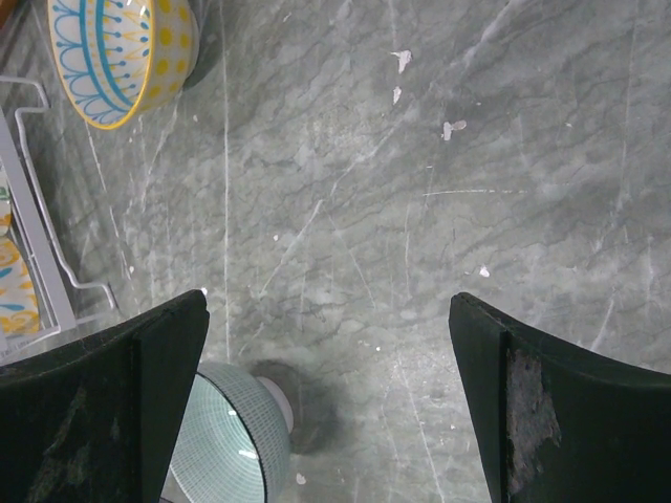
Next, the distance between the spot at <524, 72> and the spot at <161, 325>. Answer in centimeters. No need to be exact. Write numbers in words. Answer: Sixteen centimetres.
Estimate the camera's range to the spot at <161, 325>. Answer in centimeters. No need to be exact. Write numbers in words. Answer: Eleven centimetres.
Any idea how far the spot at <287, 182> is from the spot at <649, 46> in centimeters? No need to be exact. Write numbers in words. Answer: Eighteen centimetres.
Tell me the distance from the camera to the spot at <649, 46>. Answer in centimeters. No need to be exact. Write numbers in words. Answer: Fourteen centimetres.
Report the depth value at the spot at <287, 182>. Answer in centimeters. No need to be exact. Write numbers in words. Answer: Twenty-five centimetres.
Compare the depth of the spot at <99, 96> and the spot at <310, 28>; which is closer to the camera? Answer: The spot at <310, 28>.
What depth does the camera see the spot at <524, 72> at in centimeters? No need to be exact. Write numbers in words. Answer: Seventeen centimetres.
Find the distance between the spot at <310, 28> and the spot at <355, 244>. Answer in centimeters. No need to be exact. Write numbers in words. Answer: Twelve centimetres.
